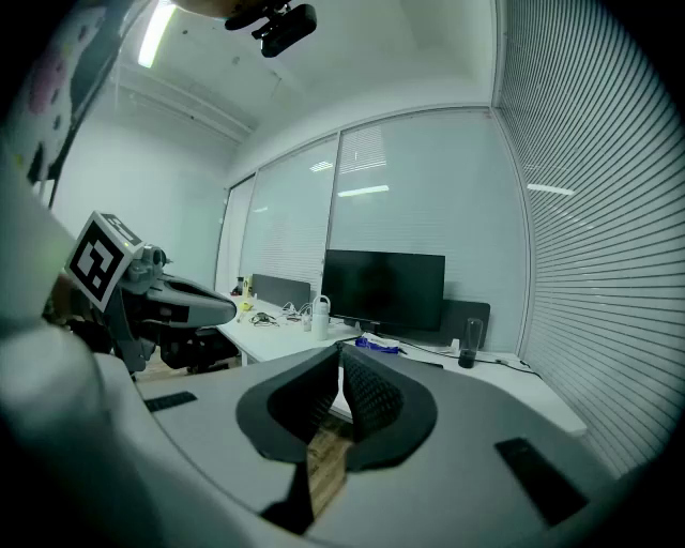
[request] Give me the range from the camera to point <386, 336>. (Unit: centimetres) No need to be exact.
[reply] 85
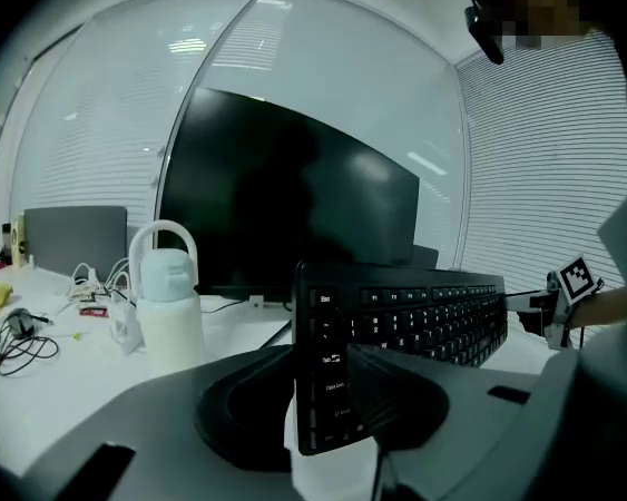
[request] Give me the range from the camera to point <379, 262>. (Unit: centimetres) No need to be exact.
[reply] 41
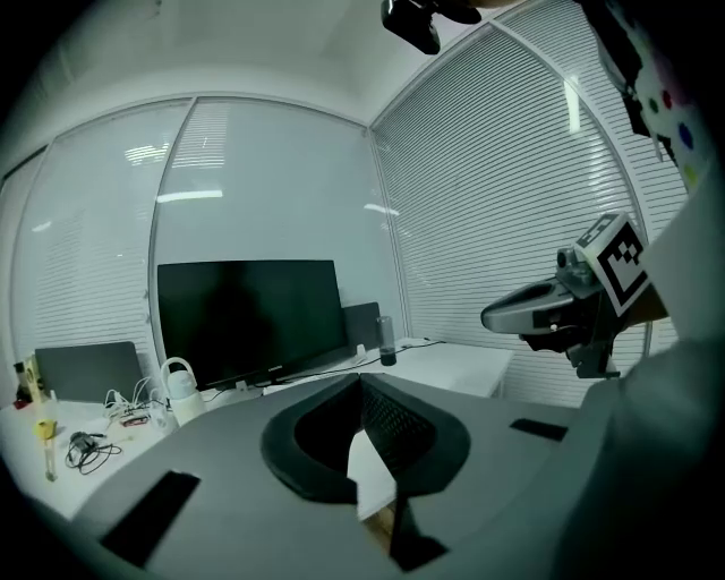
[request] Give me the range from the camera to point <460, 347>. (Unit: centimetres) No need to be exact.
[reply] 68
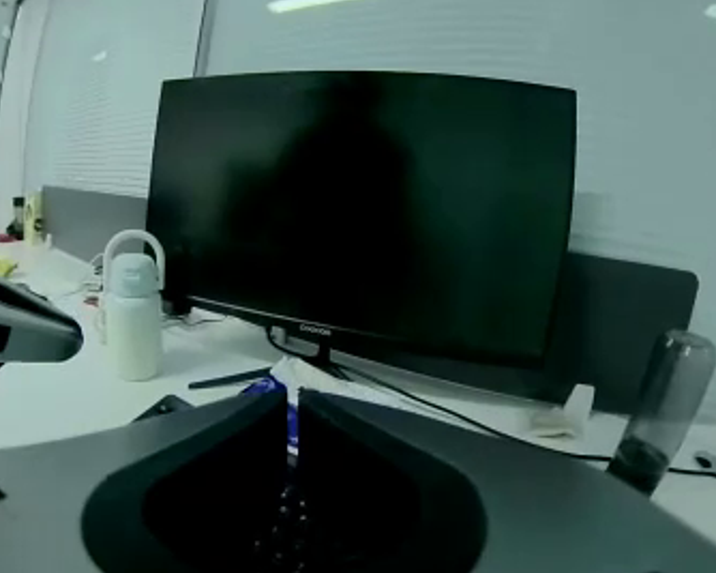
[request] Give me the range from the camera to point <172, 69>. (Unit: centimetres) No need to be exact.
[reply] 65
